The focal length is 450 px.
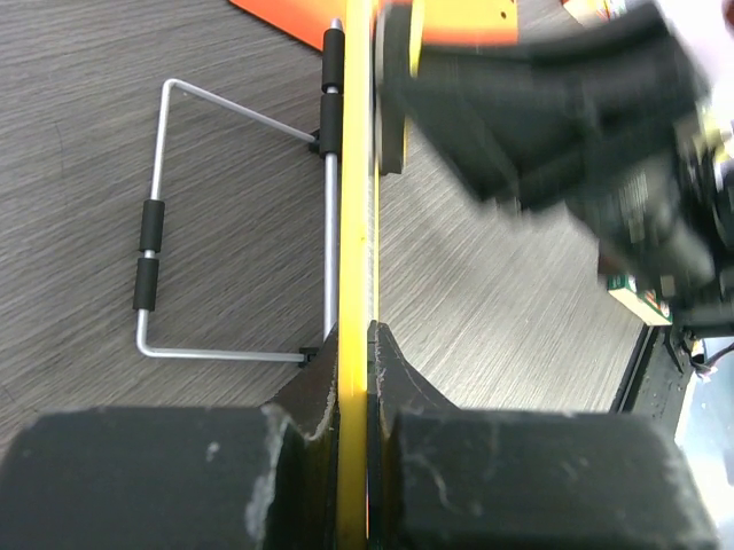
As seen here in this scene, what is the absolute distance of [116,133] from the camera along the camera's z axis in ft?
0.777

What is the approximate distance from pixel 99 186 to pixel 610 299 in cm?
58.2

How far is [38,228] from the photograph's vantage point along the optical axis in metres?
0.208

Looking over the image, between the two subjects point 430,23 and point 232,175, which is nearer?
point 232,175

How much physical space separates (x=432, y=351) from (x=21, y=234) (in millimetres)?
273

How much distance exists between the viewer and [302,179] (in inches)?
12.13

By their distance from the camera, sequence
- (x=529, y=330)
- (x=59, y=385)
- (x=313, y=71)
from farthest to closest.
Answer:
(x=529, y=330)
(x=313, y=71)
(x=59, y=385)

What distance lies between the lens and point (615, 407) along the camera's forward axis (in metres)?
0.542

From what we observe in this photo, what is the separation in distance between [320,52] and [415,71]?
172mm

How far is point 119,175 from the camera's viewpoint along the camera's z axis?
9.23 inches

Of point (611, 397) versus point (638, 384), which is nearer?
point (611, 397)

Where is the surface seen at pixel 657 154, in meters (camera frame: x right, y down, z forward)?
(0.121, -0.051, 0.185)

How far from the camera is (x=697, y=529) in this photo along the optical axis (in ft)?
0.104

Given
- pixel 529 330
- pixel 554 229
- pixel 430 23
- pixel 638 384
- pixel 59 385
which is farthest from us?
pixel 638 384

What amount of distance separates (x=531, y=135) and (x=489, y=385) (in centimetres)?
25.5

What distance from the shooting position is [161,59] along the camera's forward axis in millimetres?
259

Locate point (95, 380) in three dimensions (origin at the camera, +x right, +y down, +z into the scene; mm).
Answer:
(-129, 49, 212)

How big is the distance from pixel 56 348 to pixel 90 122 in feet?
0.380

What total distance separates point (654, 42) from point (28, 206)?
29.6 cm

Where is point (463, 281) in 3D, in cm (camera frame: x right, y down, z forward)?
(8.5, 0.3, 39.9)

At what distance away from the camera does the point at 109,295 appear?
8.73 inches

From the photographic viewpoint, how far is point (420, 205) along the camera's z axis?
0.381 meters

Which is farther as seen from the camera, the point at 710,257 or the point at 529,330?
the point at 529,330
